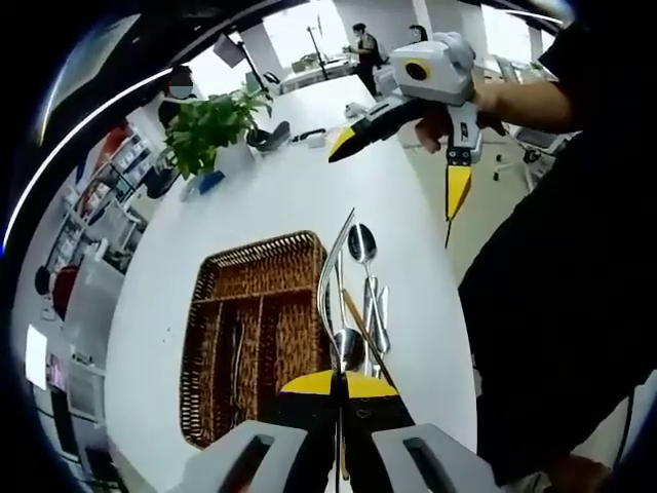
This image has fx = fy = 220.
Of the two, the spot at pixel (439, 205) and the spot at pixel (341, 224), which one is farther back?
the spot at pixel (439, 205)
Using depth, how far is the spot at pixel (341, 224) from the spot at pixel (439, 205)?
110.9 cm
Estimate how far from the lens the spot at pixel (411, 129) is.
176.8 cm
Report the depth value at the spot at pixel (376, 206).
38.6 cm
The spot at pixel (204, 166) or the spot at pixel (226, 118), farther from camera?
the spot at pixel (204, 166)
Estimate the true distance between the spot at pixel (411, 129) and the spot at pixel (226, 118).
193.0 cm
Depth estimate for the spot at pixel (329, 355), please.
26.7 cm
